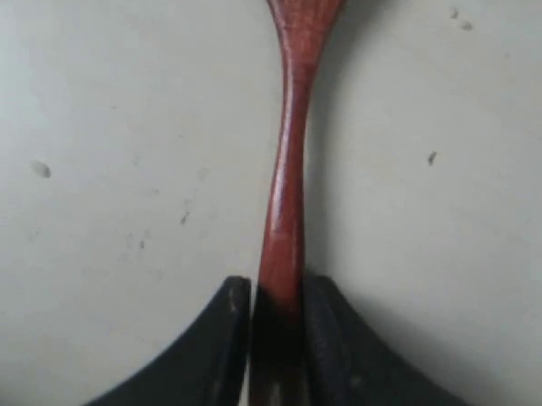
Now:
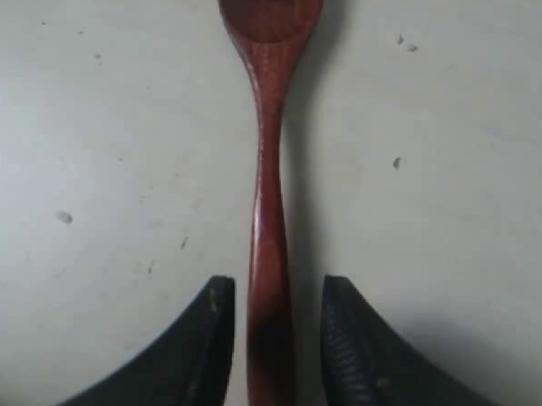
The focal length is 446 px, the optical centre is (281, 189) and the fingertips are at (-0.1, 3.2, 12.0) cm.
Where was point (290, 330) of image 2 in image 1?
[300, 334]
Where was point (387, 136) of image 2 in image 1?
[425, 126]
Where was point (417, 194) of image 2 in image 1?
[448, 196]
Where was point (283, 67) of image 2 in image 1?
[318, 25]
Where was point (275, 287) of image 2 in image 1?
[289, 285]
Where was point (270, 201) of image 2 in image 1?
[291, 190]
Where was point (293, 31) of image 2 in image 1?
out of view
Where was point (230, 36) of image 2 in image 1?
out of view
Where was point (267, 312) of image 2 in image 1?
[278, 309]
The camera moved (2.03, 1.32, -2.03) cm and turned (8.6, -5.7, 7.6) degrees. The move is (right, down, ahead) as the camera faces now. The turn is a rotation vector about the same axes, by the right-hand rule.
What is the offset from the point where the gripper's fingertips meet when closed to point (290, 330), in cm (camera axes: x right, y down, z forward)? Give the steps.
In image 1: (300, 334)
Lens distortion: small
With the camera's turn undone = (300, 334) rotated by (-8.6, 5.7, -7.6) degrees = (373, 407)
Parallax in x = 373 - 290 = 83 px
Pixels from centre = 373 - 281 = 92 px
Depth = (focal length * move right - pixels from centre * move ahead) / parallax = (446 * 2.03 - 92 * (-2.03)) / 83 = (905.38 - (-186.76)) / 83 = 1092.14 / 83 = 13.2 cm
Right of the camera = (x - centre x) * depth / focal length = (290 - 281) * 13.2 / 446 = 0.3 cm
Down from the camera = (y - centre y) * depth / focal length = (330 - 189) * 13.2 / 446 = 4.2 cm
From the fingertips = (right, down, depth) - fingertips = (0.3, 4.2, 13.2) - (-0.1, 3.2, 12.0) = (0.4, 1.0, 1.2) cm
Between the fingers? maybe
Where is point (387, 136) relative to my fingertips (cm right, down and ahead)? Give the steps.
In image 1: (425, 126)
Lens distortion: small
With the camera's turn undone = (425, 126) rotated by (-8.6, 5.7, -7.6) degrees = (468, 170)
Parallax in x = 468 - 387 = 81 px
Pixels from centre = 468 - 281 = 187 px
Depth = (focal length * move right - pixels from centre * move ahead) / parallax = (446 * 2.03 - 187 * (-2.03)) / 81 = (905.38 - (-379.61)) / 81 = 1284.99 / 81 = 15.9 cm
Right of the camera = (x - centre x) * depth / focal length = (387 - 281) * 15.9 / 446 = 3.8 cm
Down from the camera = (y - centre y) * depth / focal length = (136 - 189) * 15.9 / 446 = -1.9 cm
From the fingertips = (right, down, depth) - fingertips = (3.8, -1.9, 15.9) - (-0.1, 3.2, 12.0) = (3.9, -5.1, 3.9) cm
Between the fingers? no
